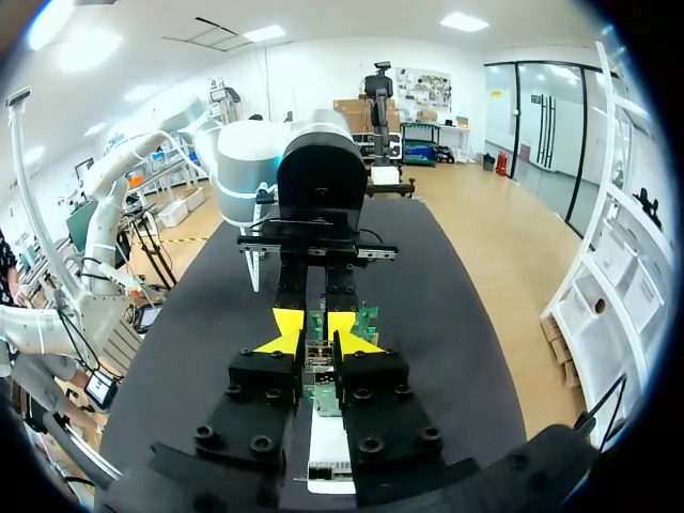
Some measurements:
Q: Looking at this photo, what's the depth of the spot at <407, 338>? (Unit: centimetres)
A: 32.4 cm
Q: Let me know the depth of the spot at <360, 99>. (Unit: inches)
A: 113.1 in
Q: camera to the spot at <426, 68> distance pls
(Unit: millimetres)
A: 2846 mm
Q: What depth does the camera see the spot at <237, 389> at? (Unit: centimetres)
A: 6.4 cm
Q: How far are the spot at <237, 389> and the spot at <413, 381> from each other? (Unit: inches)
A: 11.3 in
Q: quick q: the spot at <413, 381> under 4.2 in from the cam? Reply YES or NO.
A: NO
